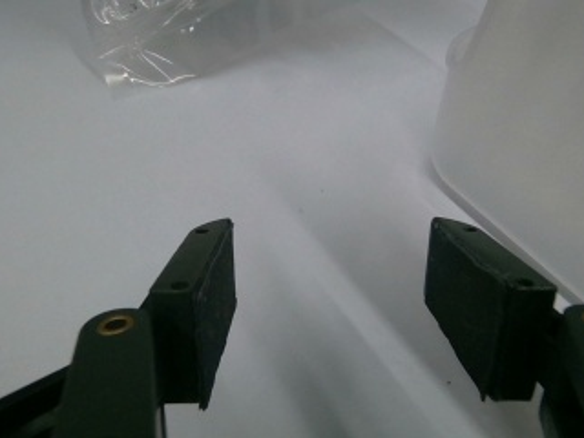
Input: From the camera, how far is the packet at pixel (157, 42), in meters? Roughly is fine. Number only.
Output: 0.23
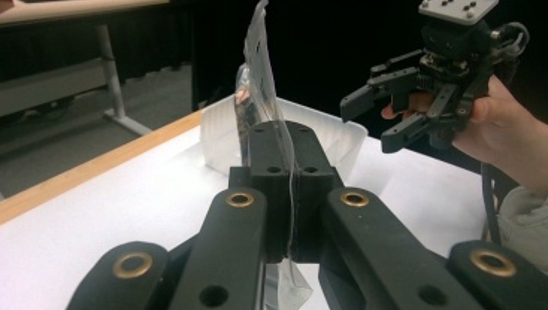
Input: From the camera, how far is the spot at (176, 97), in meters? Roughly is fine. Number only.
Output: 2.30
